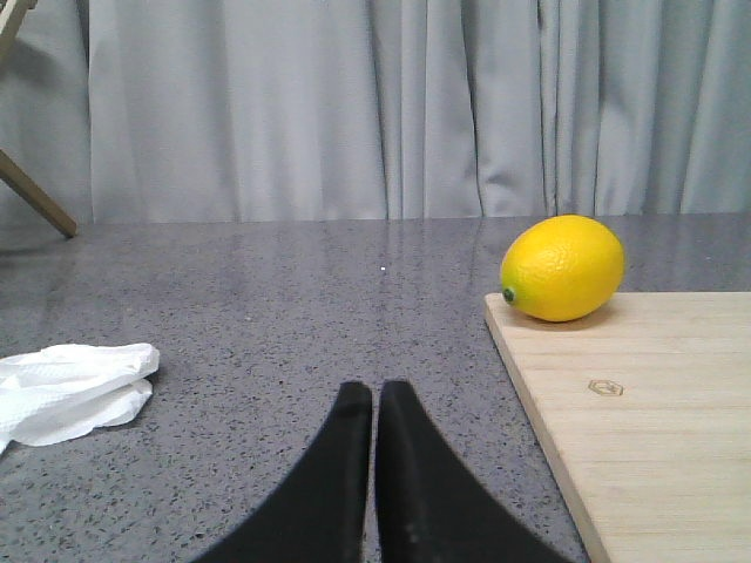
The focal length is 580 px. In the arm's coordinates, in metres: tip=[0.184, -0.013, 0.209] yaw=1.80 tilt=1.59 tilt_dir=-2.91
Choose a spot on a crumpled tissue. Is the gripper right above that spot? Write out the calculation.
Crumpled tissue: pixel (70, 391)
Spot straight below the gripper: below the picture
Offset right in the picture ≈ -0.158 m
Offset up in the picture ≈ 0.172 m
Picture right, in the arm's axes = (cos(yaw), sin(yaw)) = (cos(1.80), sin(1.80)) = (-0.227, 0.974)
Picture up, in the arm's axes = (-sin(yaw), cos(yaw)) = (-0.974, -0.227)
Move = offset right × picture right + offset up × picture up = -0.158 × (-0.227, 0.974) + 0.172 × (-0.974, -0.227) = (-0.132, -0.193) m
Goal = tip + move = (0.184, -0.013) + (-0.132, -0.193) = (0.052, -0.206) m
Distance to move = √((-0.132)² + (-0.193)²) = 0.234 m
Lined up (within 0.02 m)? 0.234 ≥ 0.02, so no
